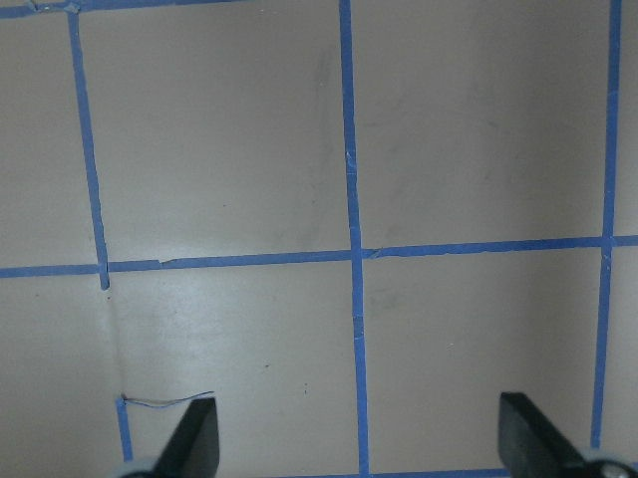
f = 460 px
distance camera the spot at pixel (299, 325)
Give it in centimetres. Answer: 46.0 centimetres
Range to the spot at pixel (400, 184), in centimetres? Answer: 43.5 centimetres
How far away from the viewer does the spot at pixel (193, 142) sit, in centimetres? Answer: 43.1 centimetres
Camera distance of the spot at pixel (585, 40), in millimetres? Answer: 410 millimetres
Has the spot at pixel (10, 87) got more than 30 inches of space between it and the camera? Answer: nope
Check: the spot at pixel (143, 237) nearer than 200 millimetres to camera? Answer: nope
